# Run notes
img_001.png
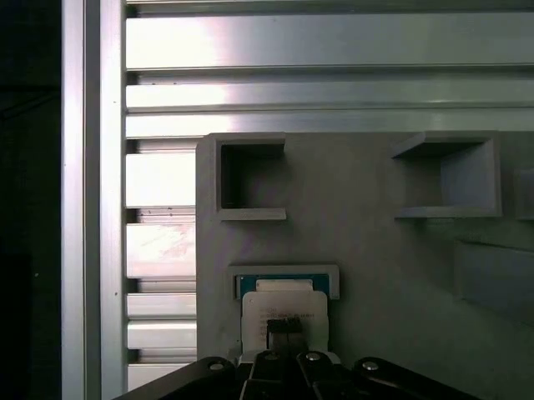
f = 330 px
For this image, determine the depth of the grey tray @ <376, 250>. Around 7.1 inches.
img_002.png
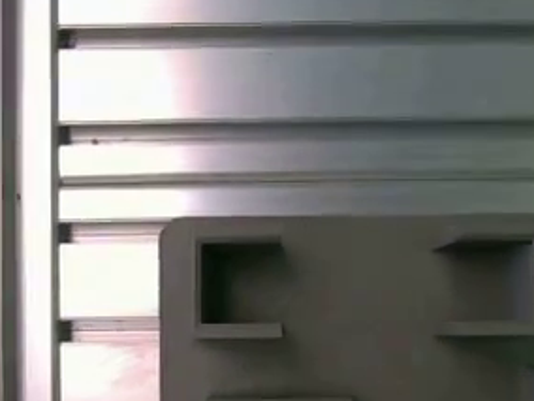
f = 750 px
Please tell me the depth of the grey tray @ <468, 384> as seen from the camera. Around 11.4 inches.
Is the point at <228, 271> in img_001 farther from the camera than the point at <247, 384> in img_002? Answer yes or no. No.
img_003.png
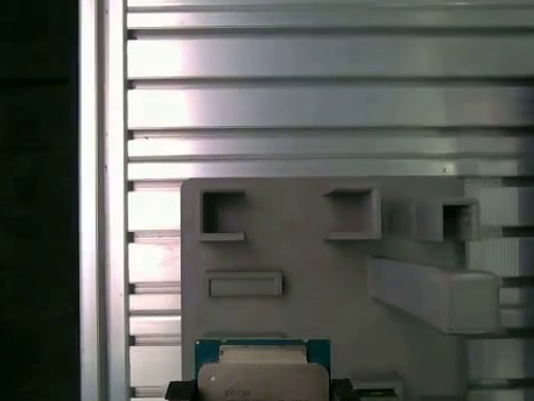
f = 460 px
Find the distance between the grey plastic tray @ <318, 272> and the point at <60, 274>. Around 39.0 inches.
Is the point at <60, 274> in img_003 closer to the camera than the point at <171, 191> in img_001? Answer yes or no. No.
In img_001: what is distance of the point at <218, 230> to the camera Around 7.1 inches.
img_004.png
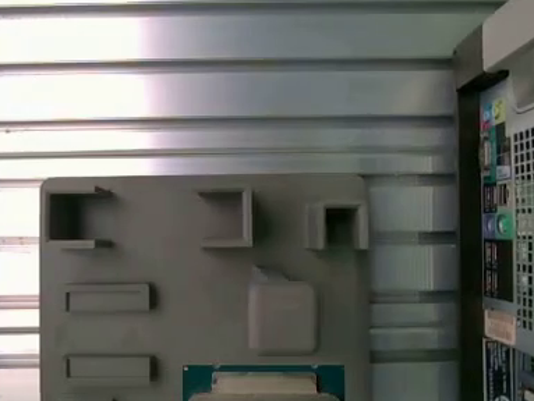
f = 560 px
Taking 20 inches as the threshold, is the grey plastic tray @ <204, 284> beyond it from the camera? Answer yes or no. No.
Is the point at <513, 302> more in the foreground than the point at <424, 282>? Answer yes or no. Yes.
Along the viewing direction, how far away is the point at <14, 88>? Around 14.6 inches.
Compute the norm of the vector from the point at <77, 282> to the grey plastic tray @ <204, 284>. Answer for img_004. Around 3.3 inches.
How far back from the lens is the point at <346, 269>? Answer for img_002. Around 11.7 inches.
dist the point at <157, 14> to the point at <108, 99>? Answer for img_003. Around 3.1 inches.
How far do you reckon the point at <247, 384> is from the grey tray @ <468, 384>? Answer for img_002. Around 3.5 inches.
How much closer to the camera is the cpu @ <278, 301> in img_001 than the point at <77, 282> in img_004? 7.6 inches.
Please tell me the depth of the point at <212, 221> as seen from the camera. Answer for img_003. Around 13.8 inches.
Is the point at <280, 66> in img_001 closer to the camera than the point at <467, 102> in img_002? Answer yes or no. Yes.
